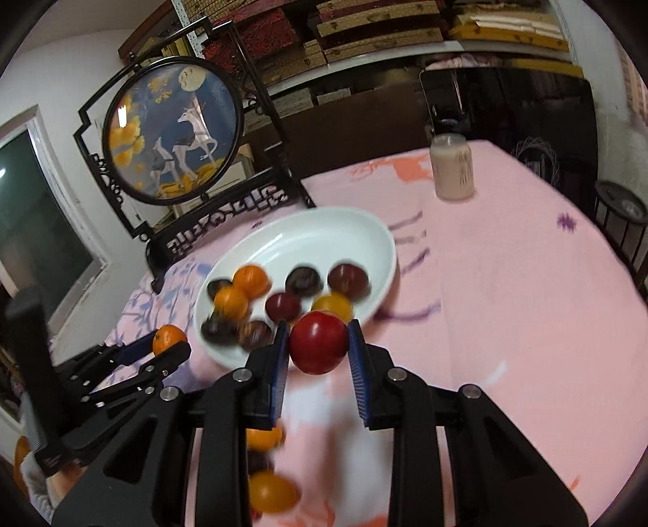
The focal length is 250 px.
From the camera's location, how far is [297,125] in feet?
3.35

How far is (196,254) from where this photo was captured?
0.49m

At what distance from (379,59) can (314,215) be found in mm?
919

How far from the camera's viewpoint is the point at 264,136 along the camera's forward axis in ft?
3.51

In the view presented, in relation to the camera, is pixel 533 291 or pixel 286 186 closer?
pixel 533 291

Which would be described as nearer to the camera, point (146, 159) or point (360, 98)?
point (146, 159)

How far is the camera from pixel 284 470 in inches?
5.65

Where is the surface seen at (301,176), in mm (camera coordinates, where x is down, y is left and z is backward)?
(-427, 108, -1170)

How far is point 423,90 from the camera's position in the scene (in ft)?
2.46

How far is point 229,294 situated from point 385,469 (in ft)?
0.76

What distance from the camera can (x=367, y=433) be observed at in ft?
0.50

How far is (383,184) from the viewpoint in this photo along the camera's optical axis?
17.32 inches

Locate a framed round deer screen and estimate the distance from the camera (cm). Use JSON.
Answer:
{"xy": [174, 129], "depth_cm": 36.0}

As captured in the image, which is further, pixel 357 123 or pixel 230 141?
pixel 357 123

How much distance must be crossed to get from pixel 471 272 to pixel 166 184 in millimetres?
526

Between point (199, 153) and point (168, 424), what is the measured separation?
0.48 metres

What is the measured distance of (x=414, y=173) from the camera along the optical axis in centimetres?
43.4

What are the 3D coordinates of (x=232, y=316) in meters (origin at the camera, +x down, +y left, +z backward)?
(0.058, 0.100, -0.258)
